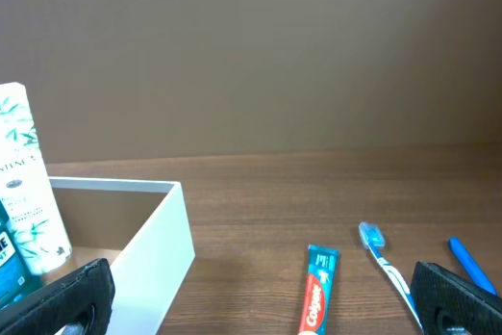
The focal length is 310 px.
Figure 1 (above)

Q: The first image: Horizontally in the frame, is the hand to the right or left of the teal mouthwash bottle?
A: right
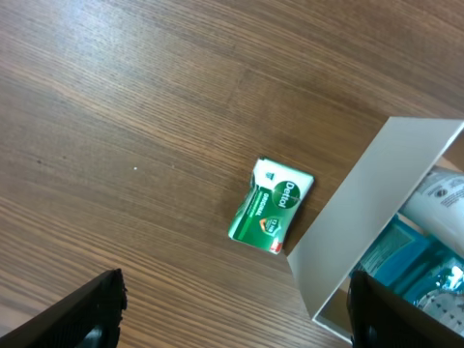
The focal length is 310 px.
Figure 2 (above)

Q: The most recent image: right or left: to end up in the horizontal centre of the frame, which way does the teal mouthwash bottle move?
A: left
